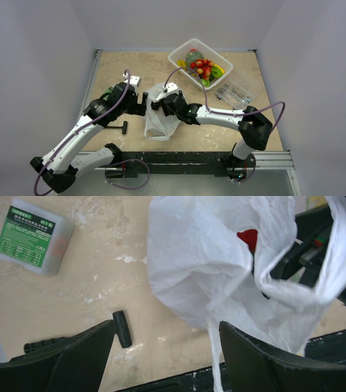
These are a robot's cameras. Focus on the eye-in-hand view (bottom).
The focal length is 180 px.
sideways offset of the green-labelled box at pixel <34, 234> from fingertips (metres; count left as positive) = 0.227
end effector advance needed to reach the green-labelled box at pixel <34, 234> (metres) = 0.188
